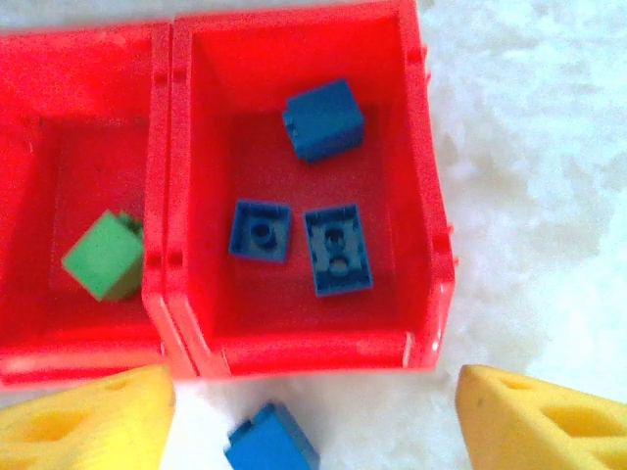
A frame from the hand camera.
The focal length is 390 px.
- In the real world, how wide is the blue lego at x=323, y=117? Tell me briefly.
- Best guess: 4.3 centimeters.
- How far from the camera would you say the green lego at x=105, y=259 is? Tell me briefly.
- Maybe 21.2 centimeters.
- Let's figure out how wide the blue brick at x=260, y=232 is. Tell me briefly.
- About 3.2 centimeters.
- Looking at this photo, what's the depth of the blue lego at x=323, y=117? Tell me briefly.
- Approximately 22.3 centimeters.
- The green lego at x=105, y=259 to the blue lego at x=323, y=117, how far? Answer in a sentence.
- I'd say 14.7 centimeters.
